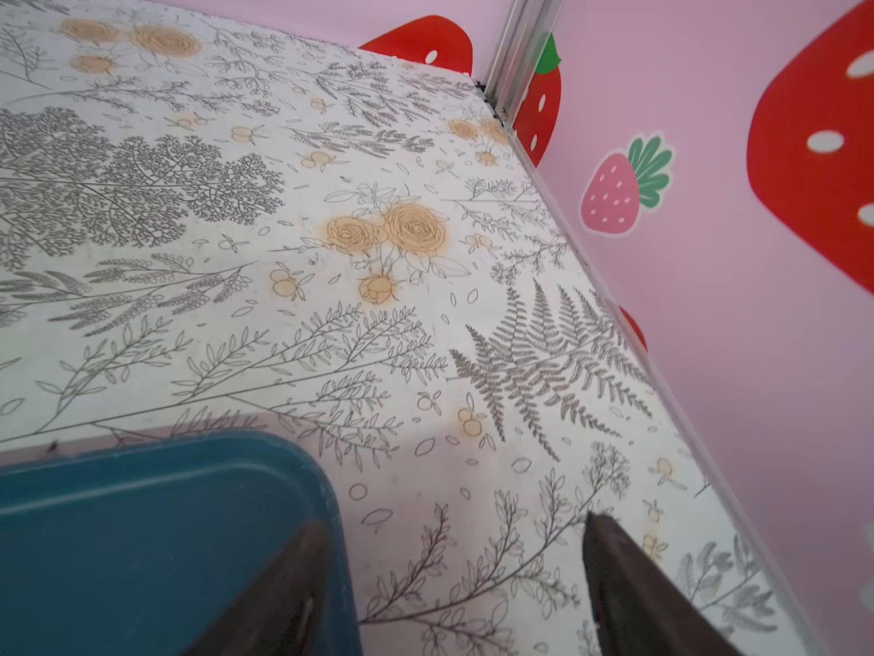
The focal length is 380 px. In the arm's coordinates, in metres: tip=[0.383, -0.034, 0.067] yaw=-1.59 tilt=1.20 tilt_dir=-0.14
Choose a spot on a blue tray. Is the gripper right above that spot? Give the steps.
Blue tray: pixel (87, 560)
Going straight down, the gripper lands at: (410, 583)
Offset right in the image ≈ -0.095 m
Offset up in the image ≈ -0.002 m
Image right, in the arm's axes = (cos(yaw), sin(yaw)) = (cos(-1.59), sin(-1.59)) = (-0.019, -1.000)
Image up, in the arm's axes = (-sin(yaw), cos(yaw)) = (1.000, -0.019)
Move = offset right * image right + offset up * image up = -0.095 * (-0.019, -1.000) + (-0.002) * (1.000, -0.019) = (0.000, 0.095) m
Target = tip + move = (0.383, -0.034) + (0.000, 0.095) = (0.383, 0.061) m
Length of the move = sqrt(0.000^2 + 0.095^2) = 0.095 m
Lined up (within 0.02 m)? 0.095 >= 0.02, so no
